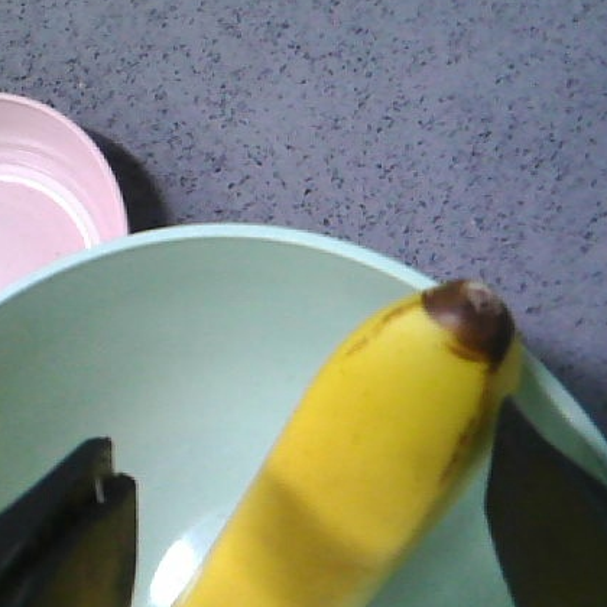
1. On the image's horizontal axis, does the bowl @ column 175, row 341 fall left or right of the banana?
left
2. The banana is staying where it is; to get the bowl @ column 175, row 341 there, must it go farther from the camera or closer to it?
closer
